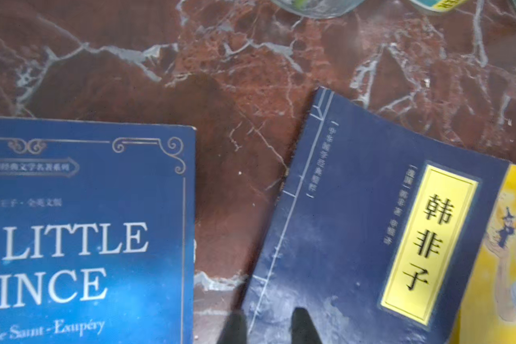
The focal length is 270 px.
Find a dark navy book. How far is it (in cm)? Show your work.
Position in the image: (388, 197)
Edge pixels: (264, 241), (458, 307)
Span in the image = sqrt((458 - 264)^2 + (307 - 241)^2) = 205 px
Actual span: about 13.1 cm
Depth = focal length * actual span / span in the image = 270 * 13.1 / 205 = 17.3 cm
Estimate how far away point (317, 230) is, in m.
0.171
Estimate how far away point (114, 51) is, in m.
0.143
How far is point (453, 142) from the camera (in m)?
0.223
